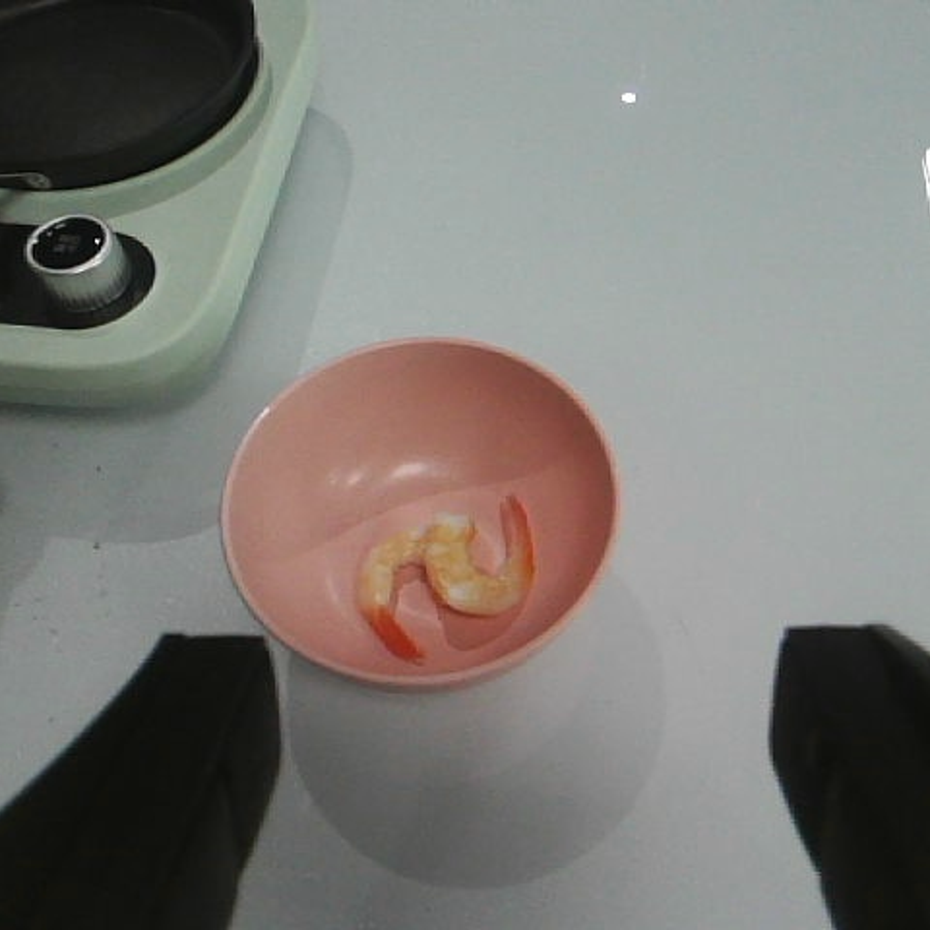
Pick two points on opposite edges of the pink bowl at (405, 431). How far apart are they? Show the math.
Physical size ≈ 13.2 cm
Edges: (221, 513), (617, 513)
Size in pixels = 617 - 221 = 396 px
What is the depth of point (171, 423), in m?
0.411
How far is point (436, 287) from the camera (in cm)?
45.5
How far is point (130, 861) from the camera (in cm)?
7.5
